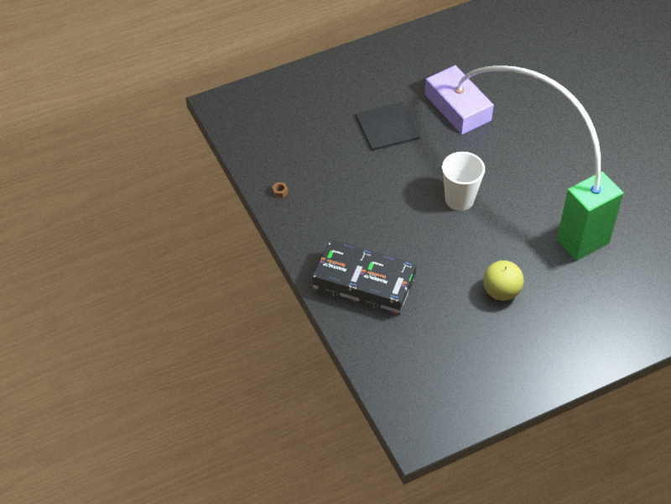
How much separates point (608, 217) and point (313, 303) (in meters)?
0.532

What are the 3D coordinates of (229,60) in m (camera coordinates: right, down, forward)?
(-0.294, -0.531, 3.531)

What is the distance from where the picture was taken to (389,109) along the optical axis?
2473mm

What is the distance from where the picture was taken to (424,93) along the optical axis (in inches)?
98.53

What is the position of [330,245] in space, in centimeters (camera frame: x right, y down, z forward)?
(-1.0, -1.1, 223.1)

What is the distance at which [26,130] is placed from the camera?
3.370 metres

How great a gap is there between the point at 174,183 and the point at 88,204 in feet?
0.735

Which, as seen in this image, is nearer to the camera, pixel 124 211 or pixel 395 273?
pixel 395 273

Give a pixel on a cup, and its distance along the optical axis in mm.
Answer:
(462, 179), 2340 mm

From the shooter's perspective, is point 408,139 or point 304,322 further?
point 304,322

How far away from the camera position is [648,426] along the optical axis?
111.58 inches

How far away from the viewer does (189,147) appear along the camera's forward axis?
3.335m

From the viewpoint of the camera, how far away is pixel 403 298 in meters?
2.167

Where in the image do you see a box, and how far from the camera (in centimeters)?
[364, 276], 219.0 centimeters

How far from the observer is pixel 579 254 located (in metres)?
2.249

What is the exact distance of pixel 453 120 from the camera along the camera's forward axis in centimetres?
244.6

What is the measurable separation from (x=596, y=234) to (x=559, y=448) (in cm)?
73.5

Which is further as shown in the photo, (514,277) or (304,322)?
(304,322)

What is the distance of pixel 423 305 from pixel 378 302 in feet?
0.267
